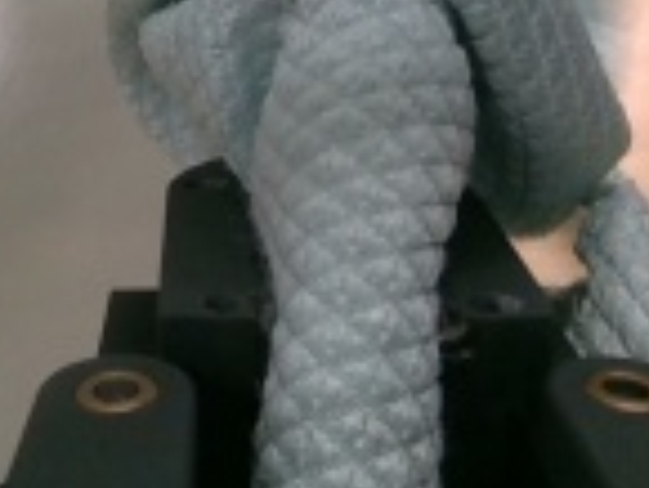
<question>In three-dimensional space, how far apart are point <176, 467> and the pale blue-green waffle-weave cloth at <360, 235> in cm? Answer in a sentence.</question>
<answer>A string stretched from point <176, 467> to the pale blue-green waffle-weave cloth at <360, 235> would measure 2.5 cm.</answer>
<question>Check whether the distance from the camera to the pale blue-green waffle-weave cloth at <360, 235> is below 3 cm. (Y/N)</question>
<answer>N</answer>
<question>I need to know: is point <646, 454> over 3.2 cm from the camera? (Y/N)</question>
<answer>Y</answer>
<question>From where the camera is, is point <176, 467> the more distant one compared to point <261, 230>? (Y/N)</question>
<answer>N</answer>
